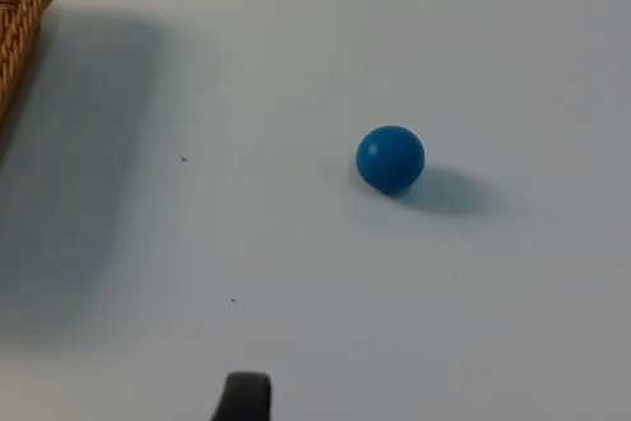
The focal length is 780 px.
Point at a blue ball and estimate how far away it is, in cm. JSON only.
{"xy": [391, 152], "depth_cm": 49.0}
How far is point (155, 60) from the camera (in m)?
0.601
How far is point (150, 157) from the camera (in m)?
0.533
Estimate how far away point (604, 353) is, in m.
0.441
